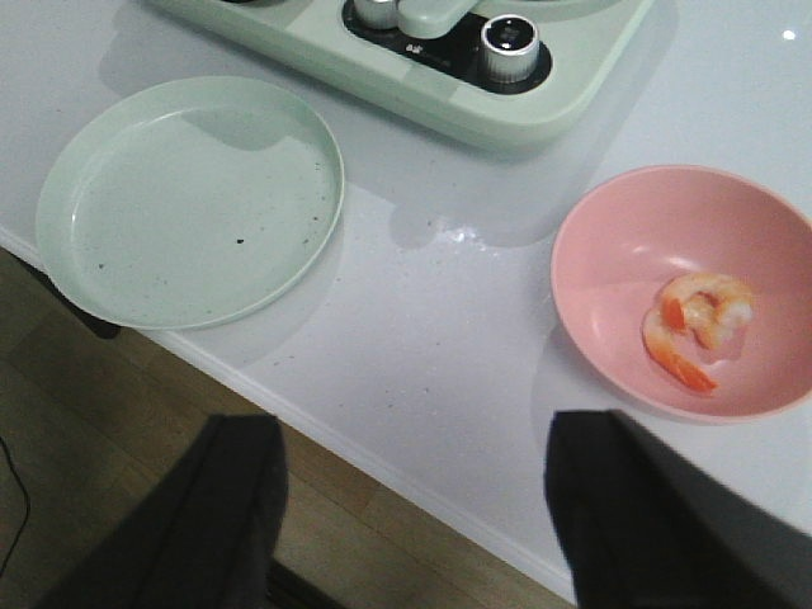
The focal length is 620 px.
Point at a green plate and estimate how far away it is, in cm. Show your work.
Position in the image: (190, 203)
Opposite edges: (38, 203), (340, 203)
Size in the image = 340 - 38 = 302 px
Actual size ~ 18.2 cm
Depth = focal length * actual size / size in the image = 620 * 18.2 / 302 = 37.4 cm
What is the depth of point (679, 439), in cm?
32.2
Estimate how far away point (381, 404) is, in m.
0.336
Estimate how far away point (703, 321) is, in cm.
32.9
